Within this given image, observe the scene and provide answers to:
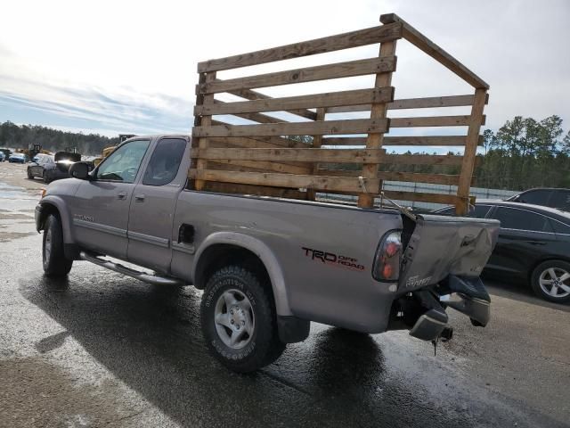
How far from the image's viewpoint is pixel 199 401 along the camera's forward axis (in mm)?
2920

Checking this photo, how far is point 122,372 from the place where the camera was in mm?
3227

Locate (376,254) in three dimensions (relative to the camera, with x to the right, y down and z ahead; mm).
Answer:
(561, 249, 2631)

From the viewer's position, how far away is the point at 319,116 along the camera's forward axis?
5.15 m

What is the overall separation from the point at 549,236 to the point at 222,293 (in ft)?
19.1

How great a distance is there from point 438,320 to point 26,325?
11.8 ft

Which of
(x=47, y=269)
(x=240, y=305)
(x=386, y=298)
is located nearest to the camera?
(x=386, y=298)

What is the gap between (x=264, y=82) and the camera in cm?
359

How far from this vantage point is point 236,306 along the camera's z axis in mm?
3412

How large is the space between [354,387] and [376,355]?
0.77 metres

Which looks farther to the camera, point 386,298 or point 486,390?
point 486,390

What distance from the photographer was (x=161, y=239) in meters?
4.05

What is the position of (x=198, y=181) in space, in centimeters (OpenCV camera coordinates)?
(-82, -31, 403)

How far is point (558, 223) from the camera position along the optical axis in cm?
689

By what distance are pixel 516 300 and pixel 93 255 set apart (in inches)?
241

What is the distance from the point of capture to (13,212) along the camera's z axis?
11.0 metres

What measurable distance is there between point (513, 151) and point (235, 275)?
45.2 m

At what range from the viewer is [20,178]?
84.9 feet

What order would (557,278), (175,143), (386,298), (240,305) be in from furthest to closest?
(557,278) > (175,143) > (240,305) > (386,298)

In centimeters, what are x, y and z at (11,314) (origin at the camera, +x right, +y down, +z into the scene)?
(-267, 98, 418)

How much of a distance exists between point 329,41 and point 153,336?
2.97 meters

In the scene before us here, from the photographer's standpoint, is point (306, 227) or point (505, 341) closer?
point (306, 227)

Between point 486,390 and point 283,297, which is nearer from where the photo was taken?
point 283,297
